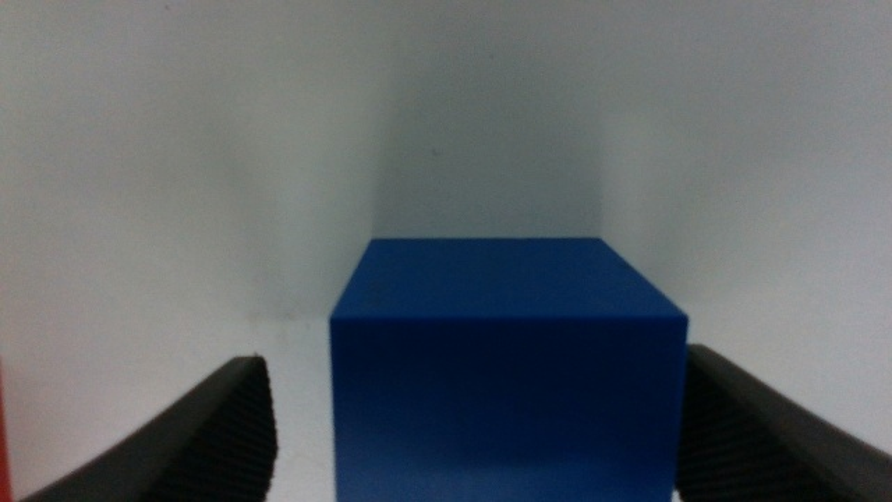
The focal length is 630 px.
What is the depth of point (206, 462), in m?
0.096
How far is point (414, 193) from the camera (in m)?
0.131
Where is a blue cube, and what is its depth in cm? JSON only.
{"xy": [508, 364], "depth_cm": 9.9}
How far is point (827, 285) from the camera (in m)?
0.139
